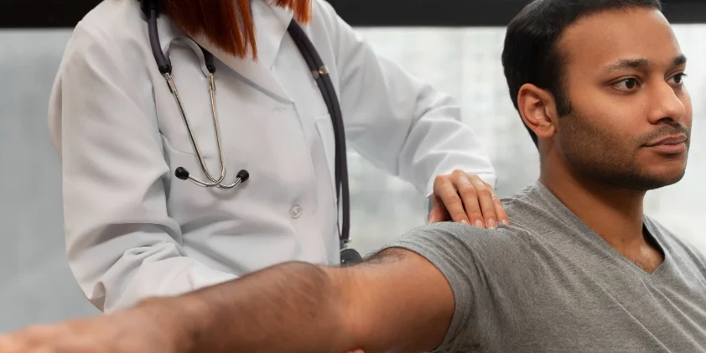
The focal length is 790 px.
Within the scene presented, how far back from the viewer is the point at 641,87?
1.12 metres

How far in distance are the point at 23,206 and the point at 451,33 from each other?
1.38 metres

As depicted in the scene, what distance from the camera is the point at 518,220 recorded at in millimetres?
1138

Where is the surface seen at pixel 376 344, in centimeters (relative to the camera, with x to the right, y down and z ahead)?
(2, 17, 82)

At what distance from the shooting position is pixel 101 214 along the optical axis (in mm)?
1057

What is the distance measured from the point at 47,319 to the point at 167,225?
1.52 meters

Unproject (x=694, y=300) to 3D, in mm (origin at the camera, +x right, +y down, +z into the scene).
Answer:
(493, 179, 1152)

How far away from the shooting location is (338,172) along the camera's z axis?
1346 millimetres

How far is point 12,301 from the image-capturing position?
7.86ft

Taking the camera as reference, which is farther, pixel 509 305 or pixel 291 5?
pixel 291 5

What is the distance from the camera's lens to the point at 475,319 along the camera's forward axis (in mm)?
929

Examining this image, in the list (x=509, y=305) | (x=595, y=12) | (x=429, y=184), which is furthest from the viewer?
(x=429, y=184)

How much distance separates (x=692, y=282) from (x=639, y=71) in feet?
1.09

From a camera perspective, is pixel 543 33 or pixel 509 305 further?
pixel 543 33

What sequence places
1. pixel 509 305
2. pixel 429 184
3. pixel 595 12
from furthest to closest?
pixel 429 184 > pixel 595 12 > pixel 509 305

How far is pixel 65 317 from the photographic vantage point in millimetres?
2406

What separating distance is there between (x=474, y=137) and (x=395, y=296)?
0.72 meters

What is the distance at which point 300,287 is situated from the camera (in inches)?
30.6

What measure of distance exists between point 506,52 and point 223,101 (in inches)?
17.7

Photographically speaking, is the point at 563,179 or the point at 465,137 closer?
the point at 563,179

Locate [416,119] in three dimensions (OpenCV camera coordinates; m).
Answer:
(0.13, -0.11, 1.58)

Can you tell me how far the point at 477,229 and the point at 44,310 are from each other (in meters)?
1.80

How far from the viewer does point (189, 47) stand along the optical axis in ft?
3.91
